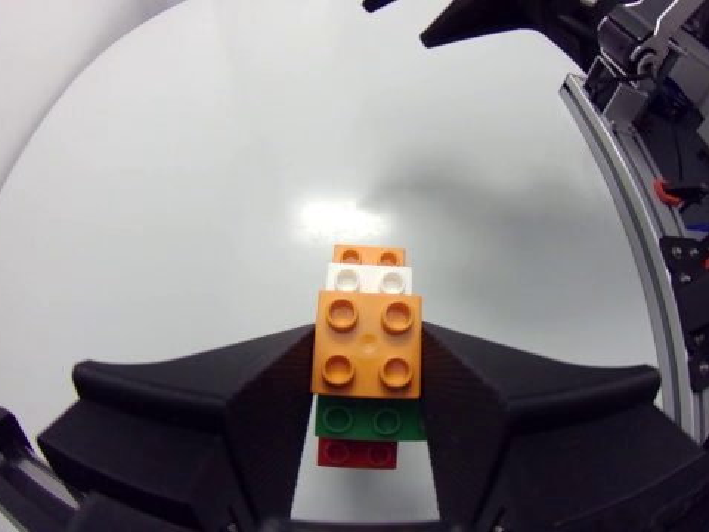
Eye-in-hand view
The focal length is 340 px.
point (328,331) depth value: 9.9cm
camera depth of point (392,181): 29.3cm
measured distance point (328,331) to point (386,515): 17.2cm
